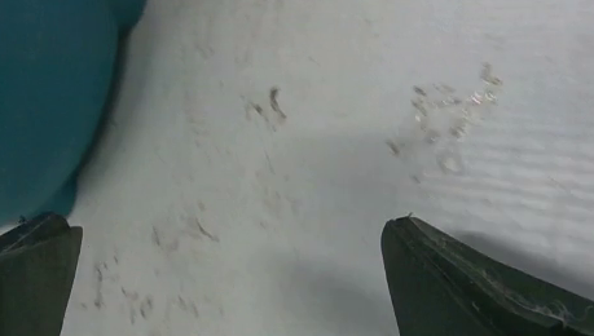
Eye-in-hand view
Looking through the camera, the surface at [117, 49] is about 0.285 metres away.
Along the camera's viewing axis, the surface at [187, 98] is 0.245 metres out.
The surface at [7, 208] is farther from the camera than the surface at [461, 233] by 0.094 metres.
Along the camera's viewing axis, the surface at [568, 270] is 0.145 metres out.
distance from the surface at [568, 270] to the surface at [187, 98] is roughly 0.162 metres
The camera sees the surface at [4, 82] at a depth of 0.213 metres.
